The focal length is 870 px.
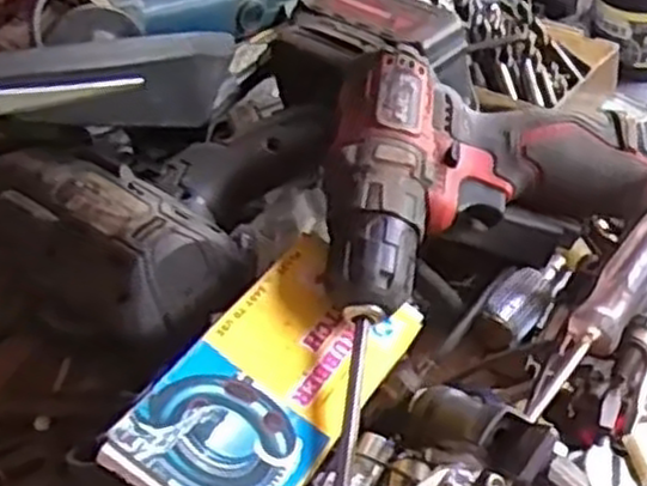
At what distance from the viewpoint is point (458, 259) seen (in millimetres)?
488

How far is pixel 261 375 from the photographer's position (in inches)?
15.27

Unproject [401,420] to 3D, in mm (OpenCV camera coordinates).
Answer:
(38, 84, 414)

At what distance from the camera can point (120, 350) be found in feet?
1.437

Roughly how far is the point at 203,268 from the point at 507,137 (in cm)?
16.5

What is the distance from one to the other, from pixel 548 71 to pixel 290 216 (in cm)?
24.1

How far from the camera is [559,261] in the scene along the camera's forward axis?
47.2 centimetres

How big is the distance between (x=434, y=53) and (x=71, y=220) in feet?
0.712

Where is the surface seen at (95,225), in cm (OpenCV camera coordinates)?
(-10.2, -0.9, 41.8)

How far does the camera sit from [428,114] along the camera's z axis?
1.425ft

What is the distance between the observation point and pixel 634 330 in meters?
0.398

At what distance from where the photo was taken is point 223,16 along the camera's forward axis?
0.668 metres

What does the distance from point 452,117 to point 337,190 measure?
0.252 feet

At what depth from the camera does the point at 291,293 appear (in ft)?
1.352

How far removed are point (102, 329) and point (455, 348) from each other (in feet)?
0.564

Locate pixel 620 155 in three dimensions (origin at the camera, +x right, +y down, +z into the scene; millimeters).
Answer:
(156, -46, 437)

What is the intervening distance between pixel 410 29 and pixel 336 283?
7.53 inches

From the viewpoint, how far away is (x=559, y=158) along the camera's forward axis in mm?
435
